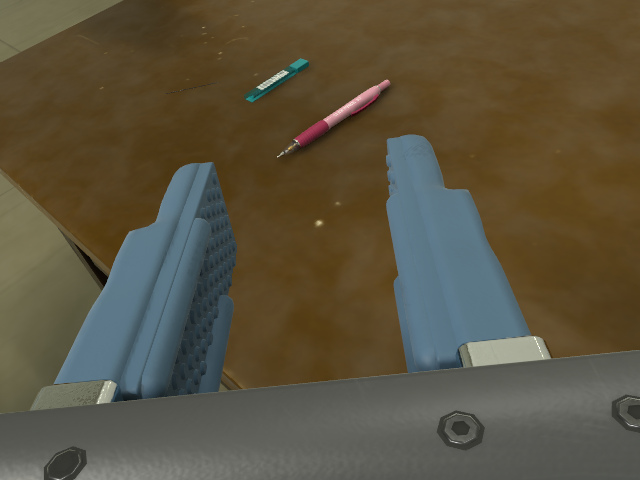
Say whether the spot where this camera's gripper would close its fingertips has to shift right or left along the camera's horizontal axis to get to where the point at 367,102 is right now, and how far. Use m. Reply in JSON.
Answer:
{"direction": "right", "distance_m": 0.049}

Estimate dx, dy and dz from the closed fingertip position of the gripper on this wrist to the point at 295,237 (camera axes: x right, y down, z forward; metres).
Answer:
(-0.016, 0.010, 0.296)

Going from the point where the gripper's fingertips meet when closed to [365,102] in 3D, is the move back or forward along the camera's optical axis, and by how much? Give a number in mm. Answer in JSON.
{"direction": "forward", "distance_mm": 400}

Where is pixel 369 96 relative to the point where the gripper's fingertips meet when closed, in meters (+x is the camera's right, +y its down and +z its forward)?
(0.051, -0.127, 0.401)

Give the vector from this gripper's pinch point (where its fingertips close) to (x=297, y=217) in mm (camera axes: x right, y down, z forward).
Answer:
(-15, -7, 311)

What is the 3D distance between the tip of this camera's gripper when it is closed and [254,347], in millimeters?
248

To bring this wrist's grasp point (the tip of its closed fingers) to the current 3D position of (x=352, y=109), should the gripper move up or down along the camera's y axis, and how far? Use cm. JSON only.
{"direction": "up", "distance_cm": 11.2}

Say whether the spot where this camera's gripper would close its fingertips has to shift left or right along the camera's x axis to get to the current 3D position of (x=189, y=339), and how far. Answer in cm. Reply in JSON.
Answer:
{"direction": "left", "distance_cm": 2.2}

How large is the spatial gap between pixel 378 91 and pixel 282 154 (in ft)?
0.400

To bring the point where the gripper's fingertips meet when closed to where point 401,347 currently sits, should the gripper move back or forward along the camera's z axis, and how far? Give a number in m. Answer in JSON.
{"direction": "forward", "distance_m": 0.211}

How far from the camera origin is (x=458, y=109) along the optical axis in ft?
1.735

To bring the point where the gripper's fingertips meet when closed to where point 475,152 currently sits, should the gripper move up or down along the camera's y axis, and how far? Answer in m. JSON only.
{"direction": "up", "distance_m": 0.062}

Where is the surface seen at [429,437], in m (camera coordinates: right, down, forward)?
(0.011, 0.021, 0.060)

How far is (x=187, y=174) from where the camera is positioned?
0.141 m

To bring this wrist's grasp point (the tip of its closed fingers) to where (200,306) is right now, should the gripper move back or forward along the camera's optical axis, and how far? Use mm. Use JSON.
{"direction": "back", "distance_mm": 34}

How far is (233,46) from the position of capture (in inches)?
27.32

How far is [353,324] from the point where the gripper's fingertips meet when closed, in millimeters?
241

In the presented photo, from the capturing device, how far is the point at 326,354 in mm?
370
